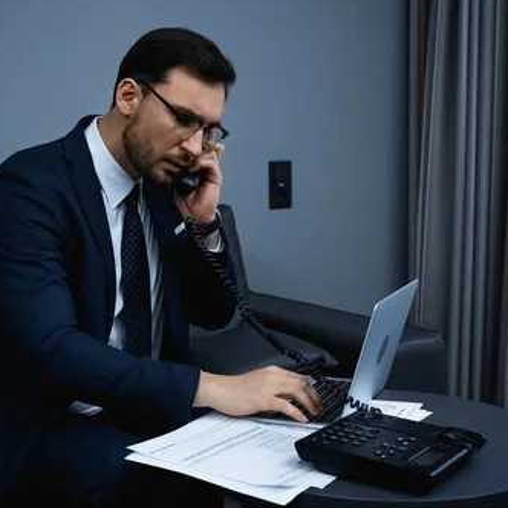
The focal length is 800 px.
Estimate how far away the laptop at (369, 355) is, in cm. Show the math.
Opposite edges: (275, 423), (418, 280)
Physical size ~ 33.4 cm
Apparent size = sqrt((418 - 275)**2 + (423 - 280)**2) = 202 px
Depth = focal length * physical size / apparent size = 800 * 33.4 / 202 = 132.3 cm
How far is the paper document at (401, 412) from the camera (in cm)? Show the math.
Opposite edges: (378, 408), (432, 412)
Physical size ~ 8.9 cm
Apparent size = sqrt((432 - 378)**2 + (412 - 408)**2) = 54 px
Depth = focal length * physical size / apparent size = 800 * 8.9 / 54 = 131.9 cm
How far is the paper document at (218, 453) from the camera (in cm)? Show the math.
Opposite edges: (129, 447), (333, 481)
Physical size ~ 28.3 cm
Apparent size = sqrt((333 - 129)**2 + (481 - 447)**2) = 207 px
Depth = focal length * physical size / apparent size = 800 * 28.3 / 207 = 109.4 cm
